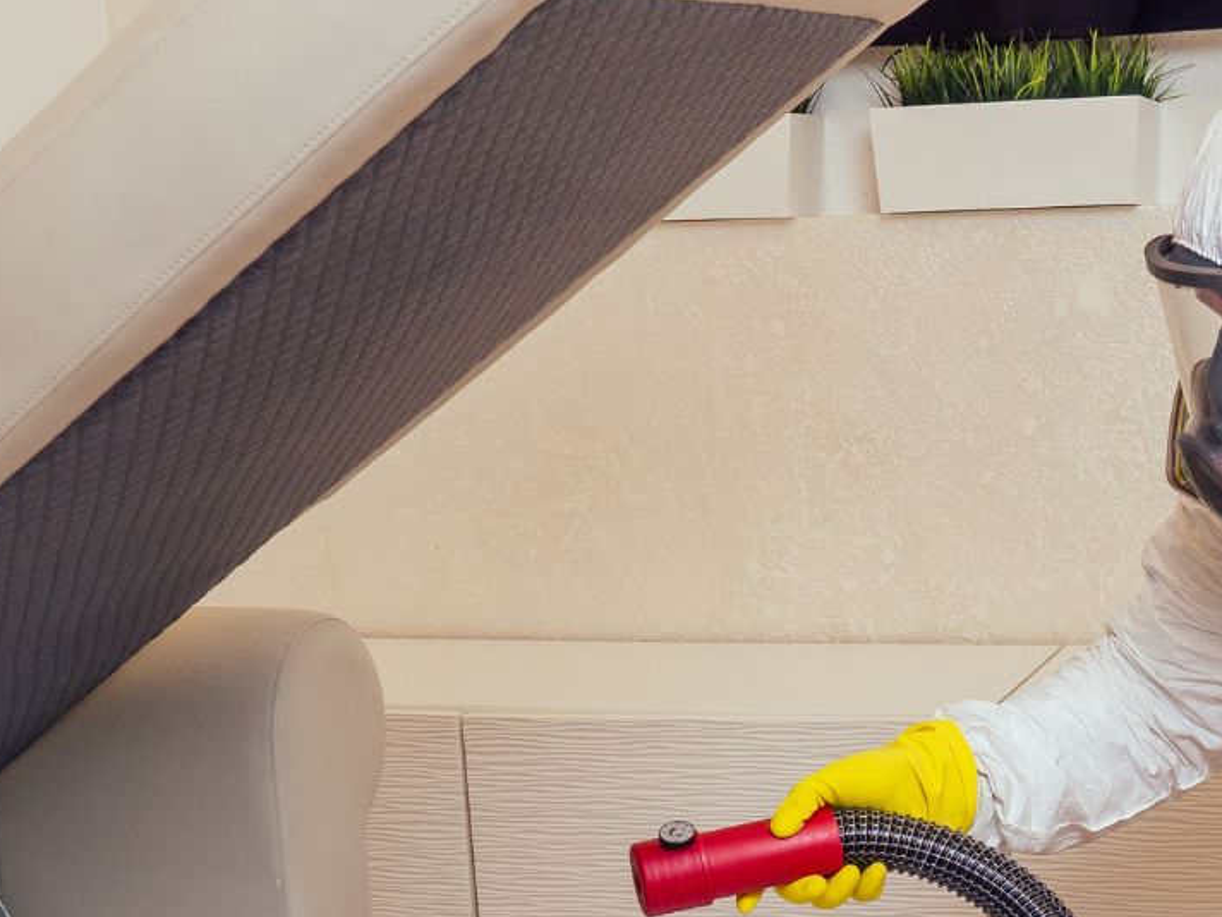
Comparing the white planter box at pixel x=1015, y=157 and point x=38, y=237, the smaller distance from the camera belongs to point x=38, y=237.
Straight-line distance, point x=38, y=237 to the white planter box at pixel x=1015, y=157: 2.19 m.
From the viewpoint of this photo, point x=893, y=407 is 4.28 m away.
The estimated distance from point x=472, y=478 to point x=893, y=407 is 0.58 m.
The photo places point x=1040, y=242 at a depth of 4.14 m.
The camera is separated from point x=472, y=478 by 4.51 m.
